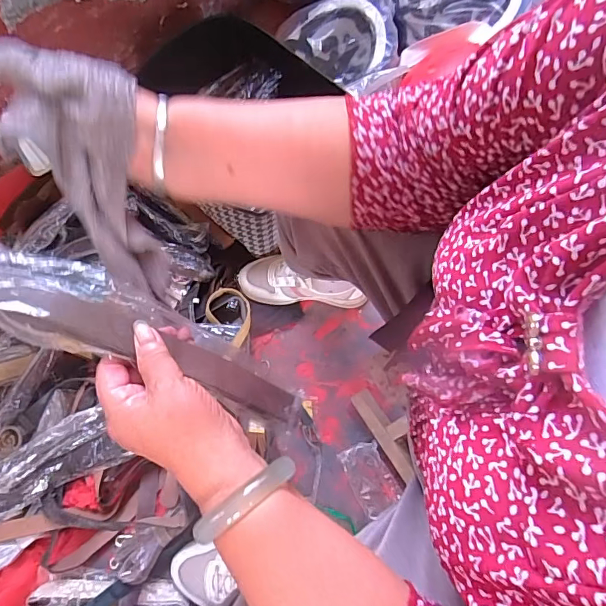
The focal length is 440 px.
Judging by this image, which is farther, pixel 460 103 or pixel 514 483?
pixel 460 103

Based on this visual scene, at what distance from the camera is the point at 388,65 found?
2.890 ft

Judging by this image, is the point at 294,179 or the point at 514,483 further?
the point at 294,179

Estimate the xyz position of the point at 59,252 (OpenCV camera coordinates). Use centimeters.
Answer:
(-46.5, -9.7, 79.1)

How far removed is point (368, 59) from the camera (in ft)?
3.067

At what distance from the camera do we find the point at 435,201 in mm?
348

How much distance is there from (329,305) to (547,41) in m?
0.657

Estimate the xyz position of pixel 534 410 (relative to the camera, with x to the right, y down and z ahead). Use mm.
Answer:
(106, 49, 225)

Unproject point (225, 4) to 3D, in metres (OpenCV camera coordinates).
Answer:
(-0.190, -0.723, 1.027)

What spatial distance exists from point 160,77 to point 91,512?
2.693 ft

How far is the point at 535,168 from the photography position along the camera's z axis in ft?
0.836

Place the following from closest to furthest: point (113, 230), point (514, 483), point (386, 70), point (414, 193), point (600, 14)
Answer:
1. point (600, 14)
2. point (514, 483)
3. point (113, 230)
4. point (414, 193)
5. point (386, 70)

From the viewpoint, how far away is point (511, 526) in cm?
24.2

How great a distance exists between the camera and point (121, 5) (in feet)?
2.829

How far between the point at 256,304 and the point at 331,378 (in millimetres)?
195

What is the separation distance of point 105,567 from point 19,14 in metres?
0.987

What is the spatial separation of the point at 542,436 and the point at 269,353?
0.634 m

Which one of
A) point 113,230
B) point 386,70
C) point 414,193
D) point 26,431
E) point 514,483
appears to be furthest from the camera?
point 386,70

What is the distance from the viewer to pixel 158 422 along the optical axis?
26.3 centimetres

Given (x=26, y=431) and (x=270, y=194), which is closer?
(x=270, y=194)

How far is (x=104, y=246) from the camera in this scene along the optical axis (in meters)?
0.315

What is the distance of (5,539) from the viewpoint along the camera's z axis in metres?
0.661
